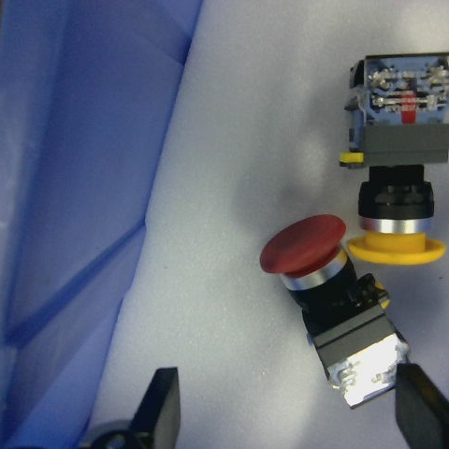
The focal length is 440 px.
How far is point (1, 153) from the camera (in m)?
0.08
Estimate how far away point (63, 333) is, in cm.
12.5
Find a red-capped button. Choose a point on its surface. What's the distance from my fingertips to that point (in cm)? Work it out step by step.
Where the fingertips would meet: pixel (285, 381), depth ~ 16.0 cm
Red-capped button: pixel (306, 245), depth ~ 17.3 cm
Ahead = object depth - fingertip depth = 17.3 - 16.0 = 1.3 cm
Right of the fingertips ~ 0.9 cm
Down from the fingertips ~ -4.9 cm
Total distance = sqrt(ahead**2 + right**2 + down**2) = sqrt(1.3**2 + 0.9**2 + (-4.9)**2) = 5.1 cm
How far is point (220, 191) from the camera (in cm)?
19.7
